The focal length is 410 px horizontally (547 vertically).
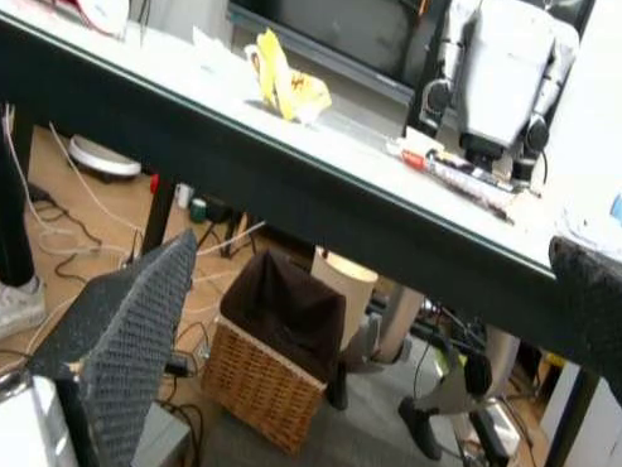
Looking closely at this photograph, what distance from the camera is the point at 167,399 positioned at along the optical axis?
122.4cm

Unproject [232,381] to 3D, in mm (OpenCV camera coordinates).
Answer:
(-198, 283, 1051)

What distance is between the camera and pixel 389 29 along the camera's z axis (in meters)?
2.34

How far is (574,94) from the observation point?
2328 mm

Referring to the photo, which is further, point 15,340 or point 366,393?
point 366,393

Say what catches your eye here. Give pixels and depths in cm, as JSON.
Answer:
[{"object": "wicker basket", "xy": [269, 367], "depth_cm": 102.1}]

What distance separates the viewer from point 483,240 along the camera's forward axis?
275mm

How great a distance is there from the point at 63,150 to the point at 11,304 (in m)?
1.50

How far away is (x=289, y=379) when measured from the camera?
1019mm

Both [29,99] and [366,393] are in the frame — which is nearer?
[29,99]

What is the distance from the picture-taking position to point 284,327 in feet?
4.56

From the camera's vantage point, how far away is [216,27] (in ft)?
8.32

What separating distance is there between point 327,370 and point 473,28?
780 millimetres

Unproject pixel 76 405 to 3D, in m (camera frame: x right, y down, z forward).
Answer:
(-0.040, 0.022, 0.071)

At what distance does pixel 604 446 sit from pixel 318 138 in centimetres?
184.0

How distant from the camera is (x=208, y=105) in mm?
284

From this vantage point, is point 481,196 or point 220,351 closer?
point 481,196

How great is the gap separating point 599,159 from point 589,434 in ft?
4.41
